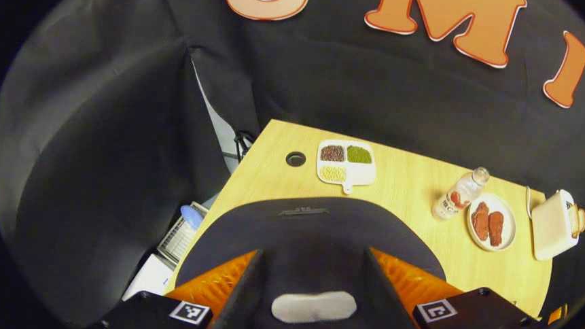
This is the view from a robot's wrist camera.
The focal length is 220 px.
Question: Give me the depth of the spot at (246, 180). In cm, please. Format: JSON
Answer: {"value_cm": 58.9}

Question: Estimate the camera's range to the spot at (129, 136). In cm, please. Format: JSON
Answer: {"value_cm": 62.6}

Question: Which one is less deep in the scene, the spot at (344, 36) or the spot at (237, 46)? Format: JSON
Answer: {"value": "spot at (344, 36)"}

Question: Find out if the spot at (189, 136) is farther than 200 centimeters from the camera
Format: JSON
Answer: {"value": false}

